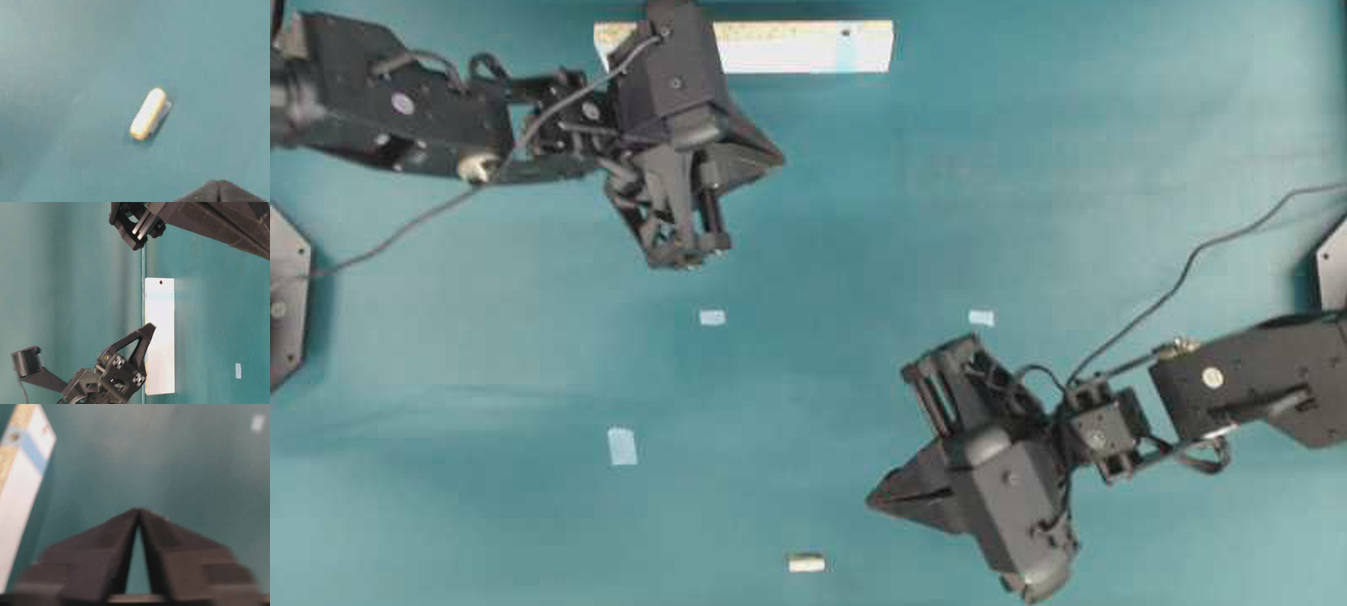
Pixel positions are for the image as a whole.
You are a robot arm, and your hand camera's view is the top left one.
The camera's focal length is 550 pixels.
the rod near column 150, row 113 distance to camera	0.23 m
